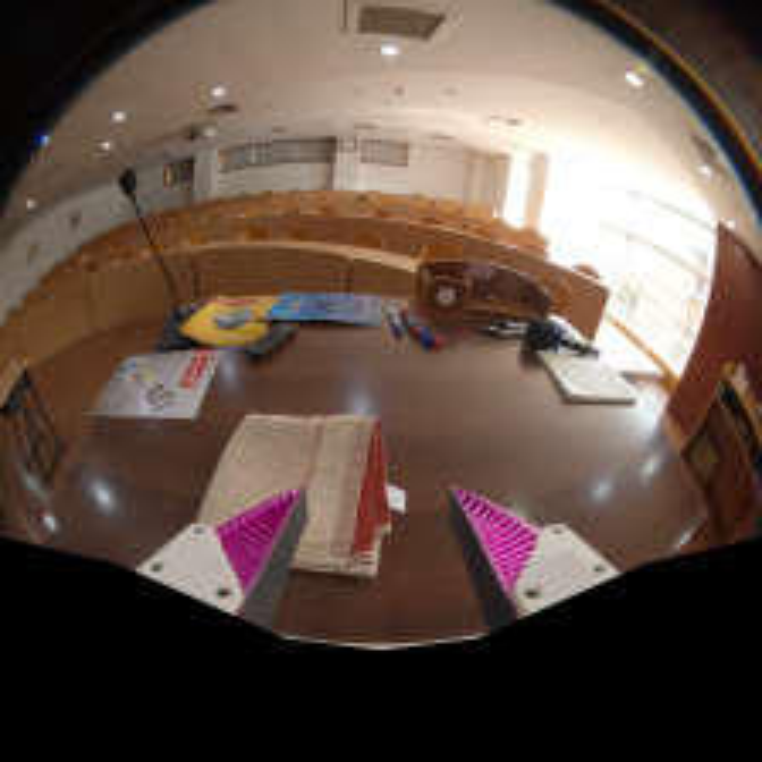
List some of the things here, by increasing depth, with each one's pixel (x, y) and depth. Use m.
- beige folded towel: [338, 460], 0.320 m
- black gooseneck microphone: [171, 338], 0.543 m
- white notebook: [580, 379], 0.569 m
- black remote control: [277, 335], 0.582 m
- yellow magazine: [226, 321], 0.641 m
- black handheld microphone: [542, 335], 0.665 m
- wooden desk organizer: [454, 287], 0.727 m
- blue magazine: [335, 307], 0.737 m
- wooden chair: [559, 290], 1.902 m
- wooden chair: [365, 239], 2.518 m
- wooden chair: [440, 250], 2.533 m
- wooden chair: [253, 233], 2.846 m
- wooden chair: [192, 239], 2.970 m

